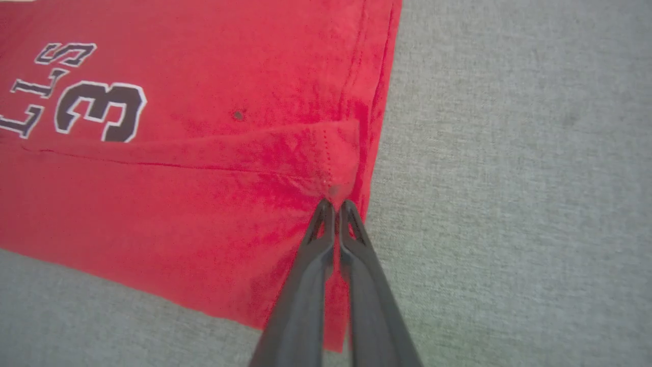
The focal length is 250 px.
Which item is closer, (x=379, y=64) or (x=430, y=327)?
(x=430, y=327)

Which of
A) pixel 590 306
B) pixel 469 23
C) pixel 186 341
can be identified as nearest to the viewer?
pixel 590 306

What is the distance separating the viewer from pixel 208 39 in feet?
0.562

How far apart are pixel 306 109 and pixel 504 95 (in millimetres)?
104

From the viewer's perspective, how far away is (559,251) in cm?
10.6

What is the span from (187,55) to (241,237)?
133 millimetres

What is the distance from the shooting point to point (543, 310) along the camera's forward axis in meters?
0.101

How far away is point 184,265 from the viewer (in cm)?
12.6

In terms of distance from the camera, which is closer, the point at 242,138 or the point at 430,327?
the point at 430,327

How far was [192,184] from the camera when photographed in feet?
0.450

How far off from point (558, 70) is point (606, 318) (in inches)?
4.76

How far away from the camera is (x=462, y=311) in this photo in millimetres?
105

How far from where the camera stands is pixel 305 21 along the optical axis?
16.3 cm

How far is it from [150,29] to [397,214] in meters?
0.223

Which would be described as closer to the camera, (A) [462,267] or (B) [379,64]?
(A) [462,267]

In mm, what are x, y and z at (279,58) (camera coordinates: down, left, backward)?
(-77, 29, -155)

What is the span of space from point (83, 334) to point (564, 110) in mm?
282

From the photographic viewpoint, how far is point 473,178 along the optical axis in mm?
119

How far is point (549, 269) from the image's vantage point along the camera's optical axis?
0.104 m

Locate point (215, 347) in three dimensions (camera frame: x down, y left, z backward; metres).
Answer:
(0.079, 0.053, -0.119)

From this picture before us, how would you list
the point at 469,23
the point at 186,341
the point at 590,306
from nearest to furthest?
1. the point at 590,306
2. the point at 186,341
3. the point at 469,23

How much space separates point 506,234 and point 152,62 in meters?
0.237

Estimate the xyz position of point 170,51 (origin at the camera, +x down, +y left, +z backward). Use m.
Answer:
(-0.091, 0.110, -0.173)
